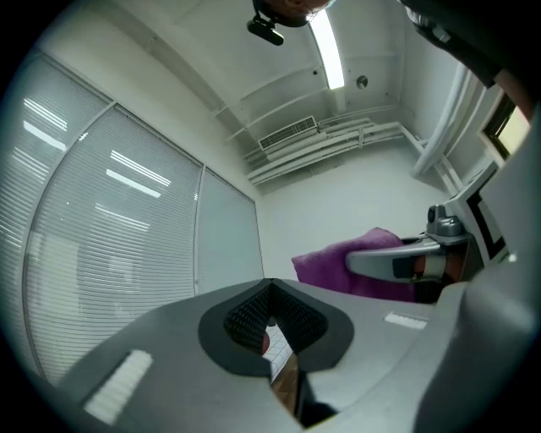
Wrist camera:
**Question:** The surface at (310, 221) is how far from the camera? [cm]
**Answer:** 191 cm

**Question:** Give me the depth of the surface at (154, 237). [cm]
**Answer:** 66 cm

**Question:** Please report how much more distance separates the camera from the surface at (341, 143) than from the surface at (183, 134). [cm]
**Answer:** 77 cm

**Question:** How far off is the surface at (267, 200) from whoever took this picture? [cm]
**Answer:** 240 cm

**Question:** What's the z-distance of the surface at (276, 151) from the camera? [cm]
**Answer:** 195 cm

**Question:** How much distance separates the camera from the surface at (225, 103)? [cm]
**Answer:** 149 cm

